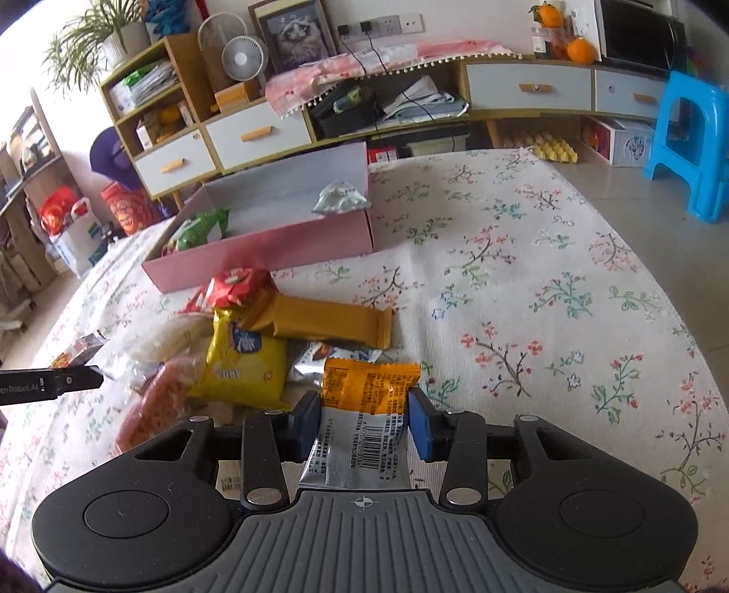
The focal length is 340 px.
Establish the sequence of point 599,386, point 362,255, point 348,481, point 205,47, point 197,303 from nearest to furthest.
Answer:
point 348,481 < point 599,386 < point 197,303 < point 362,255 < point 205,47

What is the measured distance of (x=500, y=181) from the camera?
349mm

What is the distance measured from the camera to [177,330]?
22.9 centimetres

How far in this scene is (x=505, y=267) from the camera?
0.814 feet

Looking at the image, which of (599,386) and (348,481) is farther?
(599,386)

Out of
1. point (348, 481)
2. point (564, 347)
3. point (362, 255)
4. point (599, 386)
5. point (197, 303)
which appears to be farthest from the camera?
point (362, 255)

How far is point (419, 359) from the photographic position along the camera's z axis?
21.0 centimetres

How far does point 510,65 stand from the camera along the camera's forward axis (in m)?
0.779

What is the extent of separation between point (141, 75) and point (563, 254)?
4.546ft

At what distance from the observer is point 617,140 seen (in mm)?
853

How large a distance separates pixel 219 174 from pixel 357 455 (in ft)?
4.279

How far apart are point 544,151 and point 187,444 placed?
1321mm

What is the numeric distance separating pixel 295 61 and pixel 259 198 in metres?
0.986

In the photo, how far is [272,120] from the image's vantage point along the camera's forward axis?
97.7 cm

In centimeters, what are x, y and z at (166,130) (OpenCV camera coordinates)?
(-80.6, -75.0, 106.0)

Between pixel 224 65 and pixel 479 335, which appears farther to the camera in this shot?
pixel 224 65

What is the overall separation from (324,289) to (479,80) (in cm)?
98.8

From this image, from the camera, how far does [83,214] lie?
1266 mm

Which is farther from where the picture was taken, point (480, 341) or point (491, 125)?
point (491, 125)

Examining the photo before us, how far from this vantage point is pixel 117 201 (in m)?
1.203

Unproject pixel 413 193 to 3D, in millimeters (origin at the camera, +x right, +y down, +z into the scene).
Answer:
(53, -136, 362)

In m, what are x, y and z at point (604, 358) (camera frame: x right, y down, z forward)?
(0.149, 0.026, 0.173)

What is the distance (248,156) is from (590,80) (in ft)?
4.072
